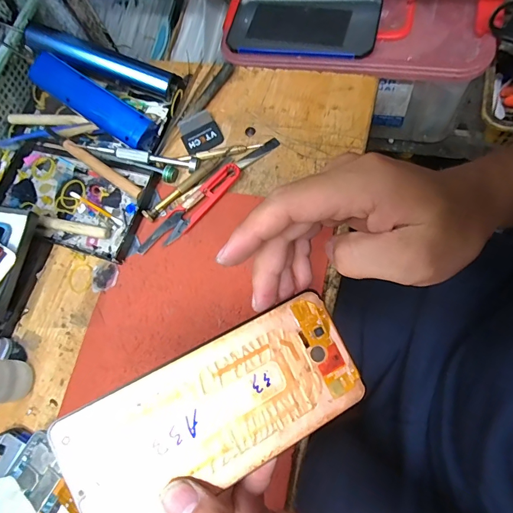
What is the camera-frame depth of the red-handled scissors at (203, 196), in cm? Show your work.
Edge pixels: (142, 254), (238, 166)
Physical size across the view ~ 12.3 cm
Size in pixels = sqrt((238 - 142)**2 + (254 - 166)**2) = 130 px
Focal length ~ 390 px
Depth = focal length * physical size / size in pixels = 390 * 12.3 / 130 = 36.9 cm
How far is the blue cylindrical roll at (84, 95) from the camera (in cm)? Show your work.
Edge pixels: (33, 63), (155, 143)
Physical size across the view ~ 14.9 cm
Size in pixels = sqrt((155 - 33)**2 + (143 - 63)**2) = 146 px
Depth = focal length * physical size / size in pixels = 390 * 14.9 / 146 = 39.8 cm
